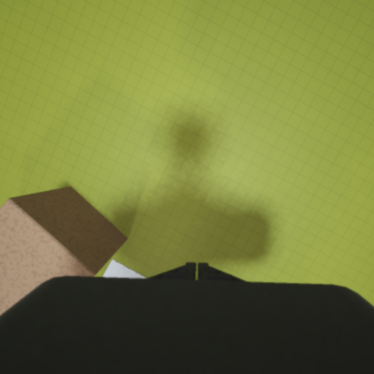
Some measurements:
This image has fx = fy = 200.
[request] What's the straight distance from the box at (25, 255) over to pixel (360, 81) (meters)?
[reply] 0.262 meters
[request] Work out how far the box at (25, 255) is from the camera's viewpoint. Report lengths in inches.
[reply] 4.7 inches
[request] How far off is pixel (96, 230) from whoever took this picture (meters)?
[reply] 0.152 meters
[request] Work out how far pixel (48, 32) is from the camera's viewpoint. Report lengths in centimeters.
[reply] 16.0 centimeters
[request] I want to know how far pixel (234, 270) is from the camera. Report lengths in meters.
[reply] 0.176 meters
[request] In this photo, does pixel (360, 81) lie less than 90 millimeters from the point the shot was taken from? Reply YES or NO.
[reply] NO
